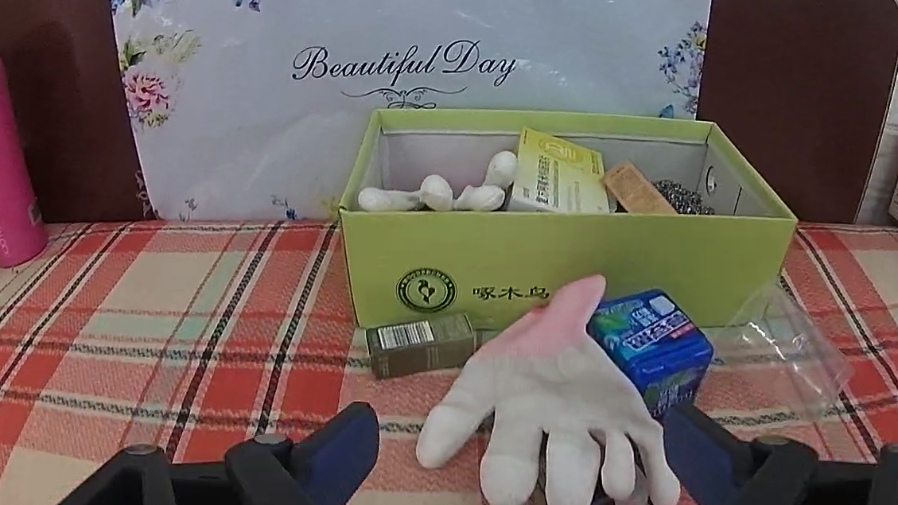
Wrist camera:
To grasp the blue box at (646, 333), the gripper must open about 7.0 cm.
The actual distance between the green box at (482, 265) and the white glove at (544, 380) is close to 8.4 cm.
The depth of the green box at (482, 265) is 34.3 cm.
